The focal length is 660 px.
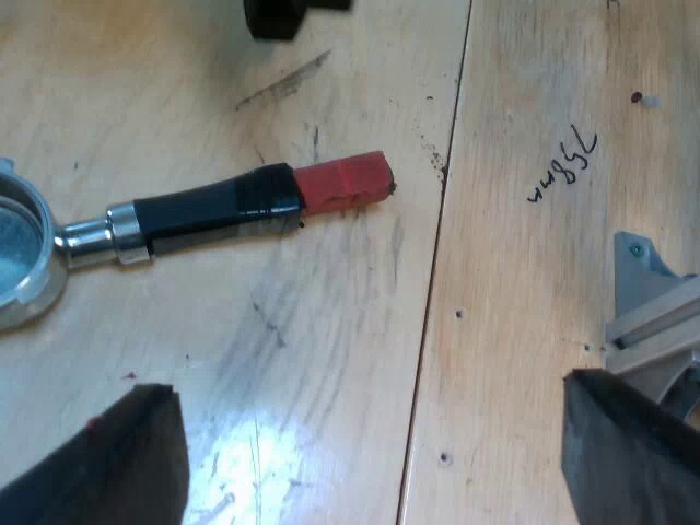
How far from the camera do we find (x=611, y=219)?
37.1 cm

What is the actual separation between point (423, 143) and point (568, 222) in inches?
3.52

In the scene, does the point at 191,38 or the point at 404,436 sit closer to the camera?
the point at 404,436

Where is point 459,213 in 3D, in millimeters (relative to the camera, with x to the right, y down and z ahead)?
(53, -34, 347)

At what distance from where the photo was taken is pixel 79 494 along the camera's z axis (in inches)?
3.19

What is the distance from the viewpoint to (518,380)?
1.039 feet

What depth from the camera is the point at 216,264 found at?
11.93 inches

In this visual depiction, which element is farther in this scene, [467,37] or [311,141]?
[467,37]

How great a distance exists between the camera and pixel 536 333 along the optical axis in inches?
12.96

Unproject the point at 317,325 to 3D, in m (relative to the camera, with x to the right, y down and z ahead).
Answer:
(-0.019, 0.021, 0.304)

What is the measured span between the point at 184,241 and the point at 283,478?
0.109 metres

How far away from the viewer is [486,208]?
0.353 m

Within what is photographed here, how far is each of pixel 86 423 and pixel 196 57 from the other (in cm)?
19.1

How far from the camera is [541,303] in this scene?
0.337 m

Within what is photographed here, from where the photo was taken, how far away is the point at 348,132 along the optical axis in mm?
350

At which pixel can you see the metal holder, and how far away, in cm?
(22, 257), 26.5 cm

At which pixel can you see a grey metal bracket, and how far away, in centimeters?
(656, 317), 30.3 centimeters

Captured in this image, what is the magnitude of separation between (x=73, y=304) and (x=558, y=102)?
288mm

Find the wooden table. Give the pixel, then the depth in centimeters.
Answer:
(328, 361), 29.9 centimeters

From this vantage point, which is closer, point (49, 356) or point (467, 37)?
point (49, 356)
